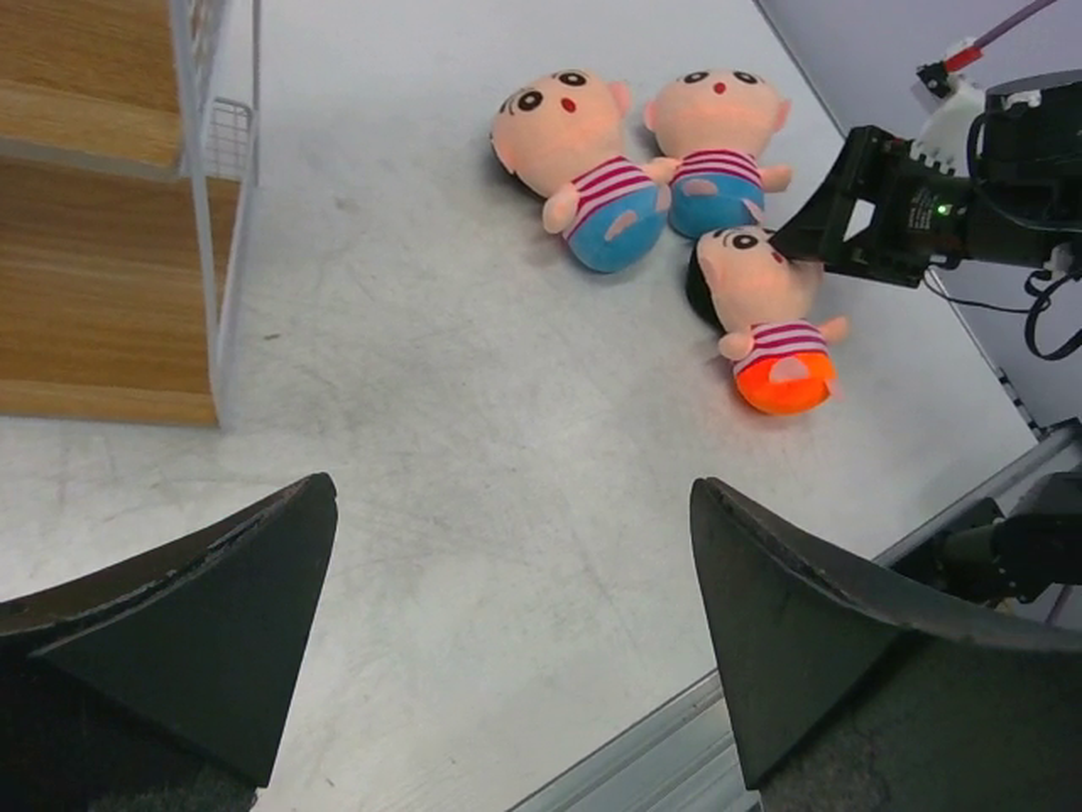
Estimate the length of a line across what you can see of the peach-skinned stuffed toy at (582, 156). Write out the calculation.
Physical size ≈ 16.3 cm
Opposite edges: (537, 79), (641, 257)
Size in the image = √((641 - 537)² + (257 - 79)²) = 206 px
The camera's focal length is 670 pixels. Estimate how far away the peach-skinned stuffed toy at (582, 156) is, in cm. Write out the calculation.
Distance = focal length · physical size / size in the image = 670 · 16.3 / 206 = 53.0 cm
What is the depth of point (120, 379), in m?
0.401
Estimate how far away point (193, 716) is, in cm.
8.9
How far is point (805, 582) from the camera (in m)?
0.087
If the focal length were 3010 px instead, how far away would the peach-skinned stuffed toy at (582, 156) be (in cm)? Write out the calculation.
Distance = focal length · physical size / size in the image = 3010 · 16.3 / 206 = 238.2 cm
